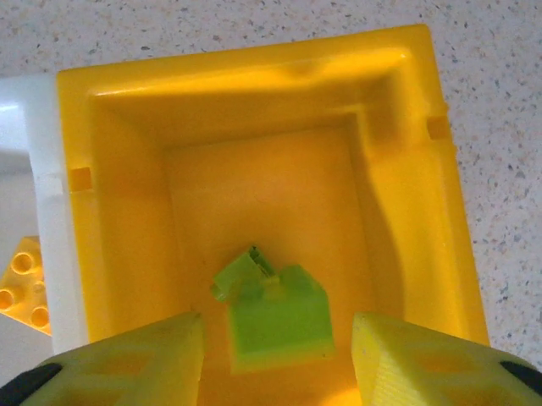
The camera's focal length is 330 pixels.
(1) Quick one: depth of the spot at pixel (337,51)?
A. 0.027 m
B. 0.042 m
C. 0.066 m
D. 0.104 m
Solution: D. 0.104 m
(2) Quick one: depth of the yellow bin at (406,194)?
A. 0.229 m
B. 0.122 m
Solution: B. 0.122 m
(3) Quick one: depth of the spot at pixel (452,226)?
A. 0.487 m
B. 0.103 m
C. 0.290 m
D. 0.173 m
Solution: B. 0.103 m
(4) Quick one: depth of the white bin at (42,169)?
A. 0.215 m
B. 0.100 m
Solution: B. 0.100 m
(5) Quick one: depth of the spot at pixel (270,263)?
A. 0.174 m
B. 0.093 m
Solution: A. 0.174 m
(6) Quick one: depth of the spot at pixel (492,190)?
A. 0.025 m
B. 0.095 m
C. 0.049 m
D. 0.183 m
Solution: D. 0.183 m
